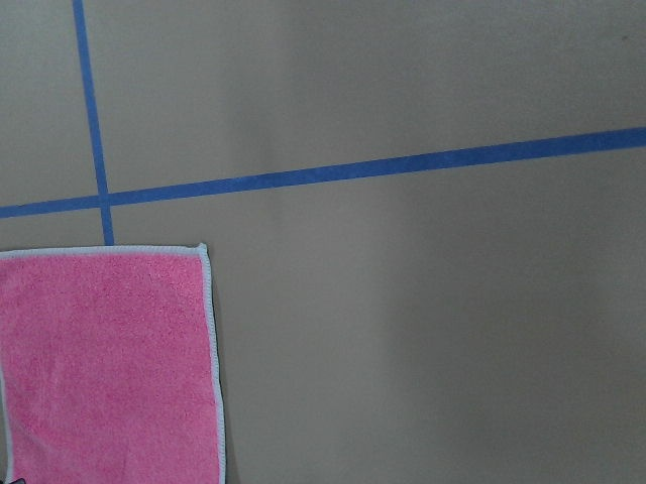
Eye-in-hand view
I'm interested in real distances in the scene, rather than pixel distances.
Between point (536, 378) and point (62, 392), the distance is 38.6 centimeters.
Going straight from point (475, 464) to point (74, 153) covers 37.8 centimeters.
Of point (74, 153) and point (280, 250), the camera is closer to point (280, 250).
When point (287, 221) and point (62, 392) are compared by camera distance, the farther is point (62, 392).
